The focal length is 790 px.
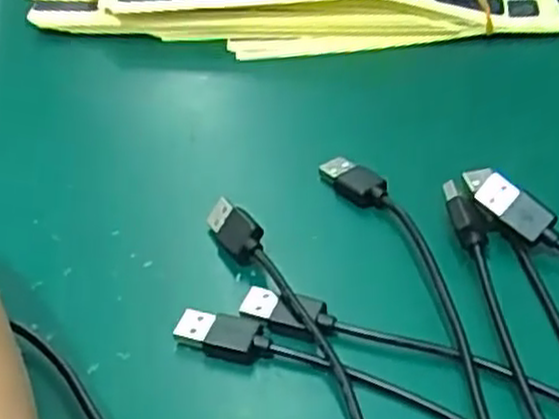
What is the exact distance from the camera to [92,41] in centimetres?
41.9

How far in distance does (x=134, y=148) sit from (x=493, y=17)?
0.622ft

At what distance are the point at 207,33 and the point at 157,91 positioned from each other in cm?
4.2

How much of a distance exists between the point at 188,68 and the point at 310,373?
0.675ft

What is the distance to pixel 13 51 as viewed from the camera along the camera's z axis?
422mm

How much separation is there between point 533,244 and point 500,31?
15.7 centimetres

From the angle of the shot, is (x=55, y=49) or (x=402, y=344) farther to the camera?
(x=55, y=49)

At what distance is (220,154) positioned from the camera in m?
0.365

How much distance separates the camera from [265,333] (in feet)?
0.852

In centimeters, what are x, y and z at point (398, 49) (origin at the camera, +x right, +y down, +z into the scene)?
(6.0, -8.0, 40.3)

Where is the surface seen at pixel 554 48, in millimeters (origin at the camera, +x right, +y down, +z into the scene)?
(134, -78, 394)

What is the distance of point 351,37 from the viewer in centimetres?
40.4

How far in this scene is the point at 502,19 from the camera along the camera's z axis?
15.93 inches

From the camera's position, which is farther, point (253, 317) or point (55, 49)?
point (55, 49)

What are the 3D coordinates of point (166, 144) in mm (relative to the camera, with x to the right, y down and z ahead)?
(-53, -30, 373)

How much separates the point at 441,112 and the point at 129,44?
165 mm

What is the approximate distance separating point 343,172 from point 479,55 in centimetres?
12.4

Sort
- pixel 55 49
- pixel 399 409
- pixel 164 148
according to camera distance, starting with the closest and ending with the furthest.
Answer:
pixel 399 409
pixel 164 148
pixel 55 49

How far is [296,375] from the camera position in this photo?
254 mm

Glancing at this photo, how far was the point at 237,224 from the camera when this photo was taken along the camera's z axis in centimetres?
29.2

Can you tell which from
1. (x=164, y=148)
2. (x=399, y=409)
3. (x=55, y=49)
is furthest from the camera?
(x=55, y=49)

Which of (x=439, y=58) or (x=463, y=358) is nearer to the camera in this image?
(x=463, y=358)

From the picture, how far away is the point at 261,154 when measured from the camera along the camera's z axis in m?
0.363
